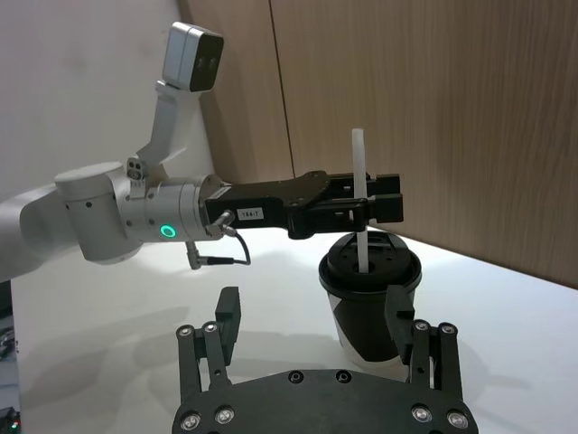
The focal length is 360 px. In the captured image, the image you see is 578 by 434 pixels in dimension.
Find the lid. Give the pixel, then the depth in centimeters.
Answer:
(388, 265), 27.3 centimeters

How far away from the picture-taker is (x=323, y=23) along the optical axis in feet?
1.747

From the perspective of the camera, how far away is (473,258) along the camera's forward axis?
18.79 inches

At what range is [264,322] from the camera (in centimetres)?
41.7

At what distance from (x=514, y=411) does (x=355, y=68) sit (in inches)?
17.66

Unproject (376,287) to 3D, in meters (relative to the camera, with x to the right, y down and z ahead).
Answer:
(0.064, 0.053, 0.267)

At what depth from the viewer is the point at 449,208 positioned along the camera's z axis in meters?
0.479

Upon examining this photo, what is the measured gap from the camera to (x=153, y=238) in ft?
1.006

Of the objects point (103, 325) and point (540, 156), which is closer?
point (540, 156)

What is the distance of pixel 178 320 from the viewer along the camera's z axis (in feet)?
1.446

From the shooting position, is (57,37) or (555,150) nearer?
(555,150)

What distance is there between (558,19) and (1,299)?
2.166m

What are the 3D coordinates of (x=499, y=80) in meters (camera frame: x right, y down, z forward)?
(0.223, -0.145, 0.375)

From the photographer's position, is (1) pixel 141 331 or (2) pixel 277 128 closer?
(1) pixel 141 331

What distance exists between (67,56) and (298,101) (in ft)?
1.641

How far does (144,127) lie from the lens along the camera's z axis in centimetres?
85.8

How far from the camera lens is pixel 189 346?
140 mm

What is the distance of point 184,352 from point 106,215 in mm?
209
